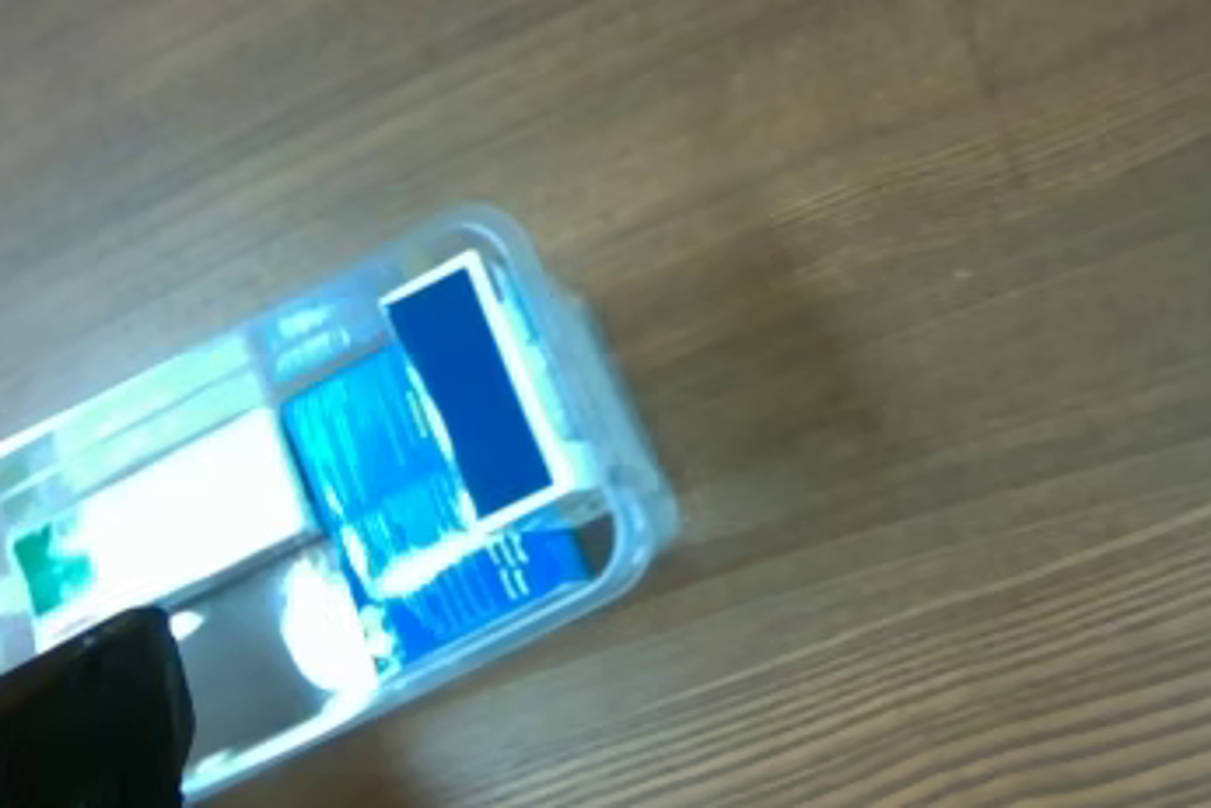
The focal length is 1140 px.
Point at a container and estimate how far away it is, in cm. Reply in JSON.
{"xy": [362, 484], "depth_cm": 41.8}
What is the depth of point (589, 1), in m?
0.474
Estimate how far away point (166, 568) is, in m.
0.435
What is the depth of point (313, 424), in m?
0.429
